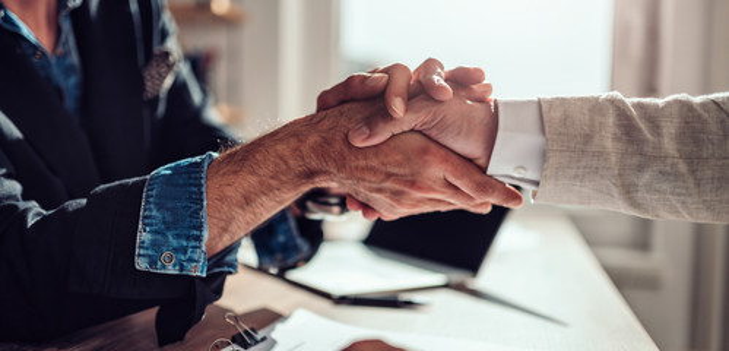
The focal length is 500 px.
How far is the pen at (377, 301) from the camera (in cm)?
79.7
